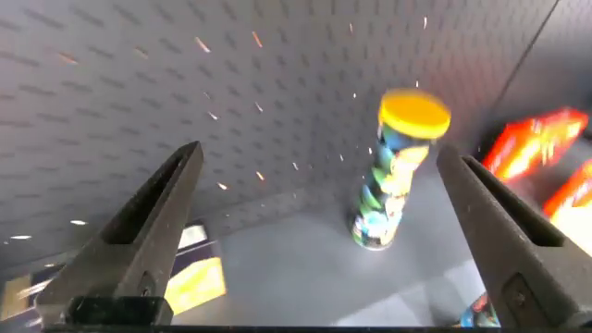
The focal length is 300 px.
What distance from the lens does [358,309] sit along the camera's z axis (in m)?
0.342

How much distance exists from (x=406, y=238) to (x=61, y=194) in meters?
0.407

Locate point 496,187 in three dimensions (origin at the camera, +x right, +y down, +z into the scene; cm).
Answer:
(6.4, 0.5, 9.8)

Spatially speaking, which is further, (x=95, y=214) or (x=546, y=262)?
(x=95, y=214)

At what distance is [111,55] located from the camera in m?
0.219

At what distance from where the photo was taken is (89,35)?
20.7 cm

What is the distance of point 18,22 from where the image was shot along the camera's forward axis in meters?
0.191

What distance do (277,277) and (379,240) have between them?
0.141 meters

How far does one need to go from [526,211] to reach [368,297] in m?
0.299

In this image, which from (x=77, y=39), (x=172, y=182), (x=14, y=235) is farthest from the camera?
(x=14, y=235)

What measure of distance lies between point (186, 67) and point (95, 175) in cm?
13.7

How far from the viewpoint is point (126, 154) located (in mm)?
276

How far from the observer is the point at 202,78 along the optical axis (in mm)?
253

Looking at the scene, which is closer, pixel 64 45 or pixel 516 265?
pixel 516 265

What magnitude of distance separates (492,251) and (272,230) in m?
0.331

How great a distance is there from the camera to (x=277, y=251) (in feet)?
1.268

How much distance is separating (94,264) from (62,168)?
252 mm

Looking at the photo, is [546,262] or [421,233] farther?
[421,233]

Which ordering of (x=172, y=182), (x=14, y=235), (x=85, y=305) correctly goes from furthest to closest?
1. (x=14, y=235)
2. (x=172, y=182)
3. (x=85, y=305)

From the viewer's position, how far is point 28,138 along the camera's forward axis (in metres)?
0.238

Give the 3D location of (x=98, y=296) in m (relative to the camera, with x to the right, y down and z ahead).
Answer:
(-0.043, 0.027, 0.065)

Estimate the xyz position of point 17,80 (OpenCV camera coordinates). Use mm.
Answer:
(-198, -65, 210)

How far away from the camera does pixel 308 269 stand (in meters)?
0.372
